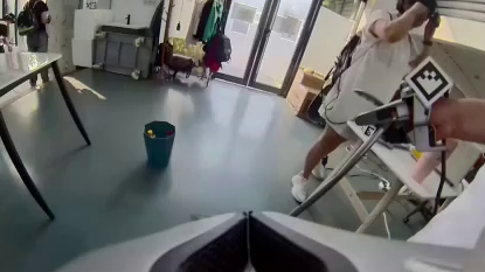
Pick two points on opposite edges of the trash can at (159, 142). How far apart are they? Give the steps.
Physical size ≈ 32.9 cm
Edge pixels: (159, 121), (159, 167)
Size in the image = 167 - 121 = 46 px
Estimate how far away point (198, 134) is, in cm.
168.0
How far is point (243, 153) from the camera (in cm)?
162.6
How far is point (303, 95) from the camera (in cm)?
274.8
